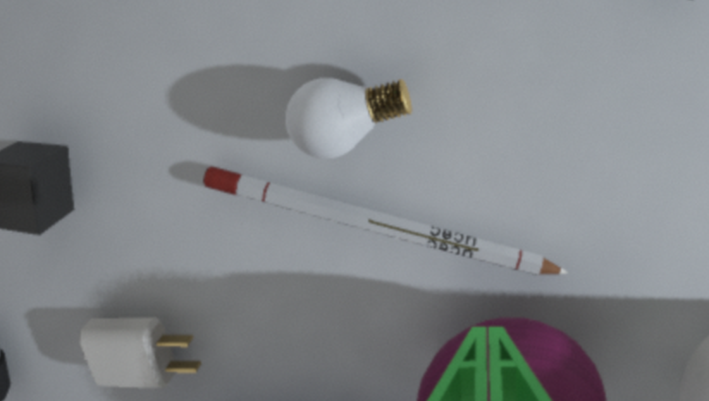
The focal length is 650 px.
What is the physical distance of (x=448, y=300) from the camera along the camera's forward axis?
9.29 inches

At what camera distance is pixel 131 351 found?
251 mm

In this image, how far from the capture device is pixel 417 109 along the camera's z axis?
0.698ft

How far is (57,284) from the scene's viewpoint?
26.9 cm

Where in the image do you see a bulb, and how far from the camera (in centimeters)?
(341, 114), 19.4 centimeters

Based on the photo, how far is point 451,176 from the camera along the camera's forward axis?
0.219 metres

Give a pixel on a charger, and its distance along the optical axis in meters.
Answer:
(133, 351), 0.250 meters

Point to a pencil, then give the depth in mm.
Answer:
(377,222), 222 mm

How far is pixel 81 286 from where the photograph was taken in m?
0.266

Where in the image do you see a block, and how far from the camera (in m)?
[28, 186], 0.221 m

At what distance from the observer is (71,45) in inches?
8.96

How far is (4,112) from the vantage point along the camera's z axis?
0.799 ft
